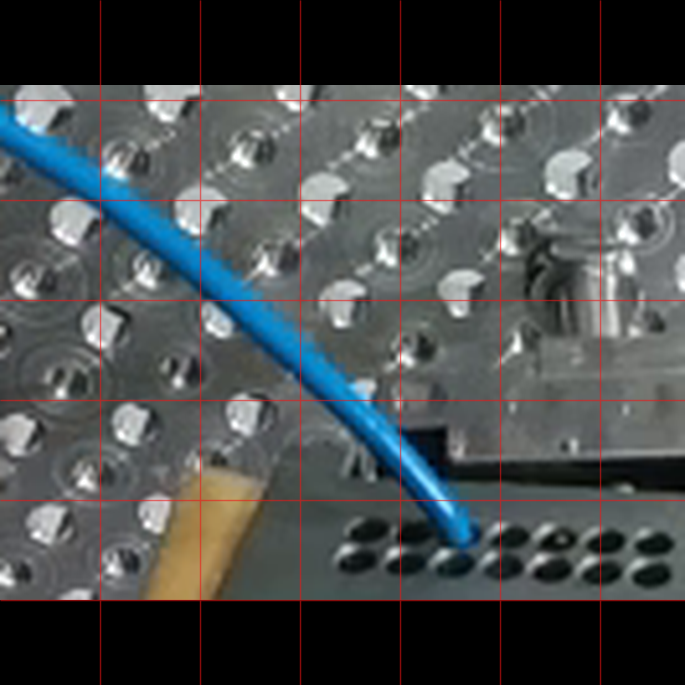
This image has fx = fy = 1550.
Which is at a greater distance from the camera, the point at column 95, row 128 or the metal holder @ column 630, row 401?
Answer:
point at column 95, row 128
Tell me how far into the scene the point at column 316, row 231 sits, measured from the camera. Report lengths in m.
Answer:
0.256
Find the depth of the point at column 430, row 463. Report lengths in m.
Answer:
0.128
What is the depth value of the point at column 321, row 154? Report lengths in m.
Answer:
0.248
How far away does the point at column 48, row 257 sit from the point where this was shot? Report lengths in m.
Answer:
0.263
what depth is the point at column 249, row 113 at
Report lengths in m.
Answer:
0.246
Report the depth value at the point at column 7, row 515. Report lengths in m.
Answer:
0.292
